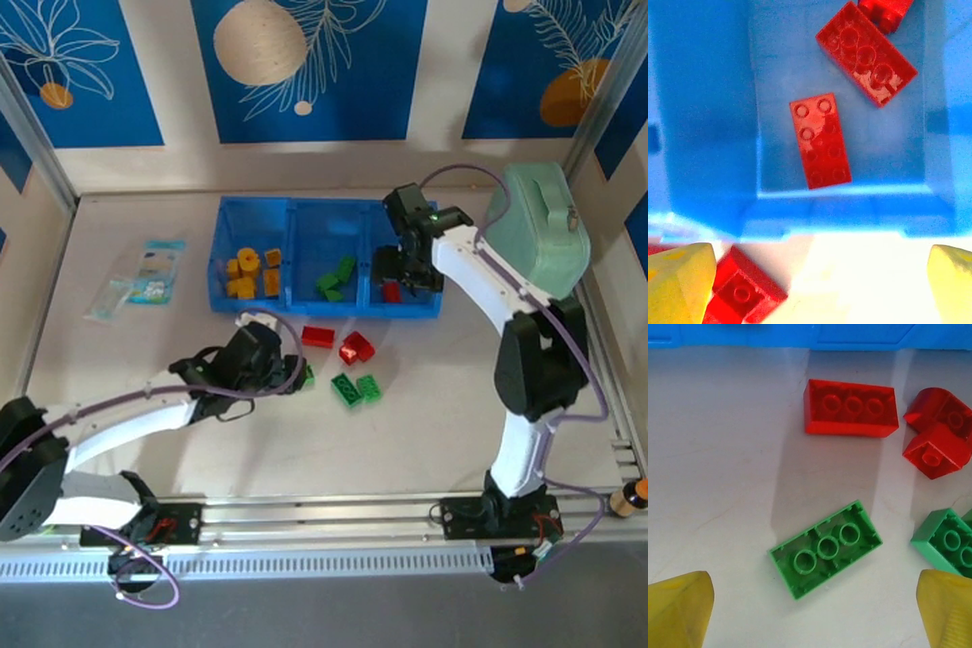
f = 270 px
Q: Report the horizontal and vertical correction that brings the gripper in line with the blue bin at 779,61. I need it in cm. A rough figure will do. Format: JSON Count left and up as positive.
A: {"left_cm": 3, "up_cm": 5}
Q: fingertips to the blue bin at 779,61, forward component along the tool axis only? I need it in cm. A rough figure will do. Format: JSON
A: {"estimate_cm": 14}
